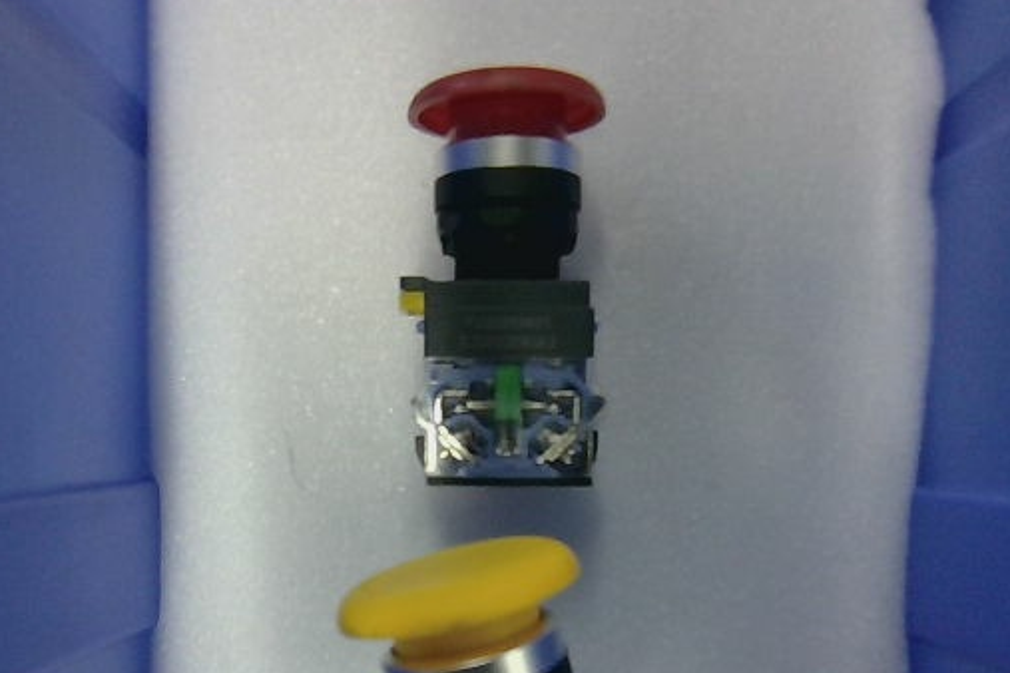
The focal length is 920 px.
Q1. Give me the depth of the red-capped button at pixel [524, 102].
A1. About 17.1 centimeters

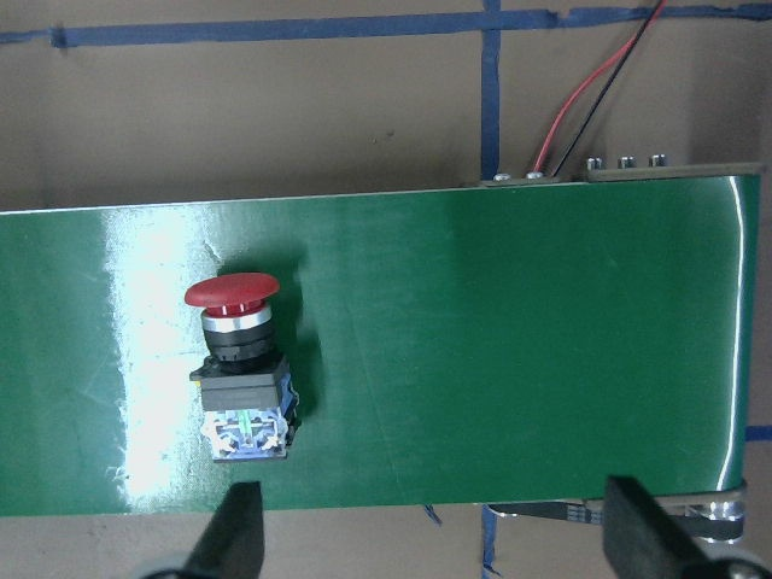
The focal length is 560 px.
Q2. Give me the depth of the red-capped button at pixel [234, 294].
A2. About 23.2 centimeters

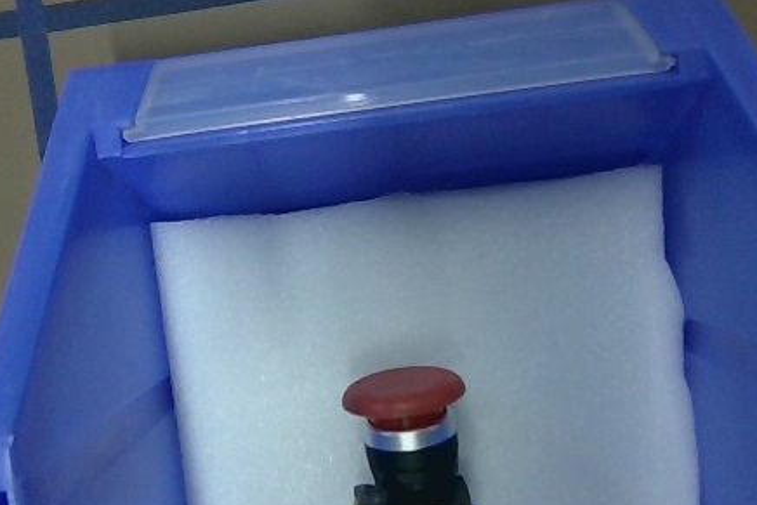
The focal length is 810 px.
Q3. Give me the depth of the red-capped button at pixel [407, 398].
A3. About 23.7 centimeters

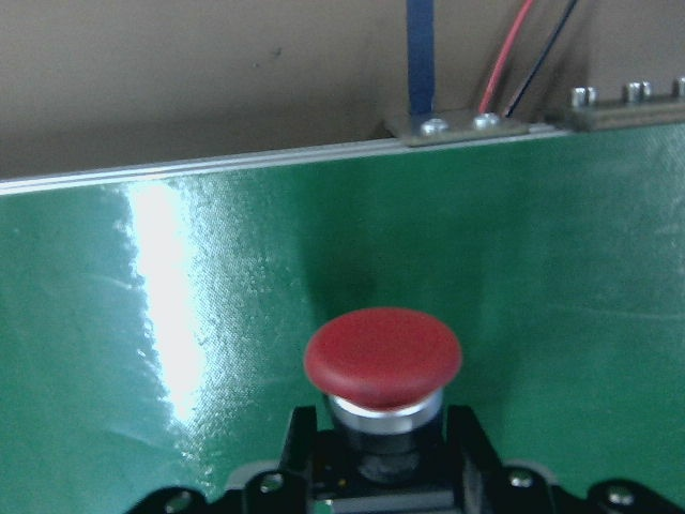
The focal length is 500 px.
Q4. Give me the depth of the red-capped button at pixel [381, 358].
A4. About 12.5 centimeters

